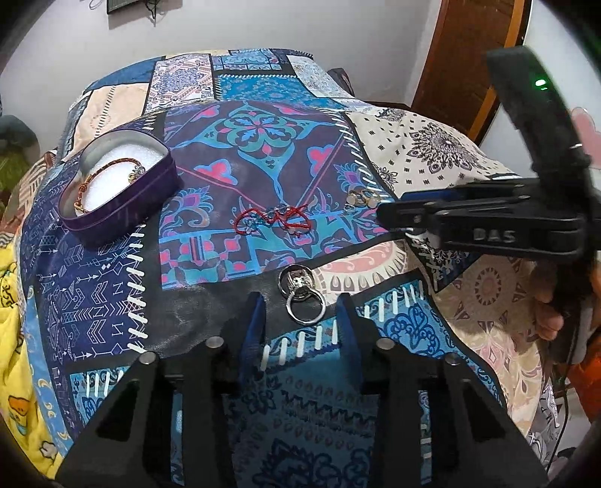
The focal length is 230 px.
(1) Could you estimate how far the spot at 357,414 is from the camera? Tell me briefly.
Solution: Looks like 83 mm.
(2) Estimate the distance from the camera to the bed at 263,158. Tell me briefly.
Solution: Maybe 183 mm.
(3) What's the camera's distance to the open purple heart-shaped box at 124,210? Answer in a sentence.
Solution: It's roughly 121 mm from the lens.
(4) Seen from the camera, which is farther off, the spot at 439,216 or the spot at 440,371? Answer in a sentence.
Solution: I think the spot at 439,216.
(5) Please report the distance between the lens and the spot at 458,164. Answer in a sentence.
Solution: The depth is 188 mm.
